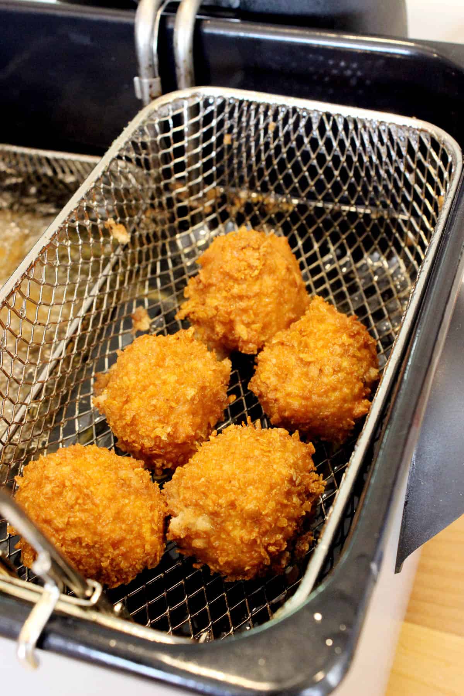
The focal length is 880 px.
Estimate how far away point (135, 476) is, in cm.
31.7
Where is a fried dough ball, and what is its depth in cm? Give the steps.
Location: (242, 500)
Opposite edges: (193, 555), (297, 436)
Span in the image = √((297 - 193)² + (555 - 436)²) = 158 px
Physical span ≈ 5.5 cm
Distance from the camera = focal length × physical span / span in the image = 880 × 5.5 / 158 = 30.6 cm
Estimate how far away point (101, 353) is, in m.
0.40
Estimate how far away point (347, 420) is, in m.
0.34
